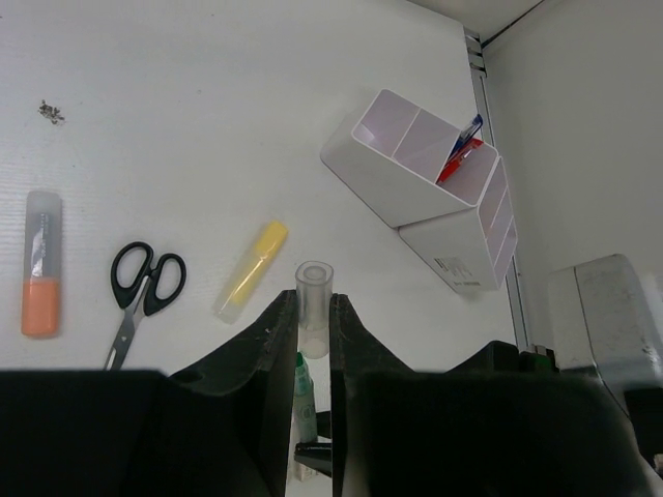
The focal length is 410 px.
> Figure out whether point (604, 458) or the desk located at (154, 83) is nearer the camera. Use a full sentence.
From the camera's viewpoint, the closer of the desk located at (154, 83) and point (604, 458) is point (604, 458).
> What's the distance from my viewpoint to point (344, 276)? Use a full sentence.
From the viewpoint of this photo, point (344, 276) is 0.492m away.
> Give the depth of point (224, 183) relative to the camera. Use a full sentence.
The photo places point (224, 183) at a depth of 0.428m.
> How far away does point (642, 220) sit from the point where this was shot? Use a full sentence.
The z-distance from the camera to point (642, 220) is 0.599m.
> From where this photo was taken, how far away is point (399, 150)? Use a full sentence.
The camera depth at point (399, 150) is 0.532m.
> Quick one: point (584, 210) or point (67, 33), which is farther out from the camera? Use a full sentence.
Of point (67, 33) and point (584, 210), the more remote from the camera is point (584, 210).
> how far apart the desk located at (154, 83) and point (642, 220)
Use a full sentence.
As the crow flies, the desk located at (154, 83) to point (642, 220) is 0.685m.
